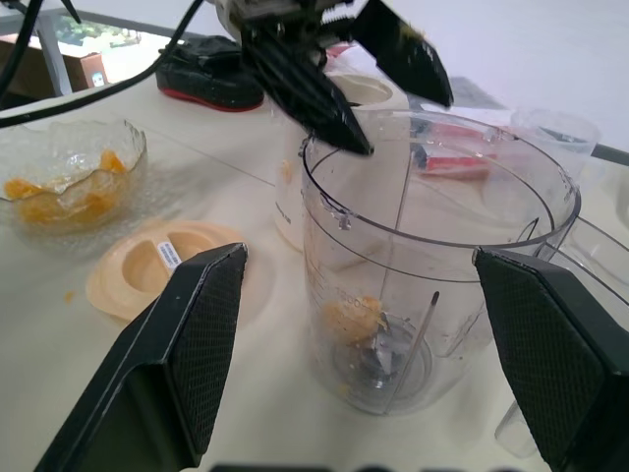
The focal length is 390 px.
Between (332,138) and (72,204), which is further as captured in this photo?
(72,204)

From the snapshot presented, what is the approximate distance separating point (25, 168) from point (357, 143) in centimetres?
43.1

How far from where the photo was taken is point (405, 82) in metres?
0.22

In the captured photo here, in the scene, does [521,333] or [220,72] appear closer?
[521,333]

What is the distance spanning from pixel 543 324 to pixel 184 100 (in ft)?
2.37

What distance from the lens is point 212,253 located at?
3.55 inches

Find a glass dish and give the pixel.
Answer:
(69, 181)

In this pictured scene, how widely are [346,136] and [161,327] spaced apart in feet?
0.42

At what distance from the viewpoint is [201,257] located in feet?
0.28

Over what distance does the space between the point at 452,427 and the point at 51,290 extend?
0.34 metres

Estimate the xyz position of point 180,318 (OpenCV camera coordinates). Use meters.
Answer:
(-0.022, 0.014, 0.064)

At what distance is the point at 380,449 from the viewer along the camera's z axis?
0.25 m

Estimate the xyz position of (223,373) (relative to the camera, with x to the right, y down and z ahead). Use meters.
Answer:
(-0.018, 0.029, 0.081)

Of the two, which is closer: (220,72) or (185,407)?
(185,407)

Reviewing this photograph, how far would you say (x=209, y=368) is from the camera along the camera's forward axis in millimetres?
72

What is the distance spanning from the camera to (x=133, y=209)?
0.42 m

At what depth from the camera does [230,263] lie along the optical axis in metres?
0.09

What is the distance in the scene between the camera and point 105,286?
31.9cm
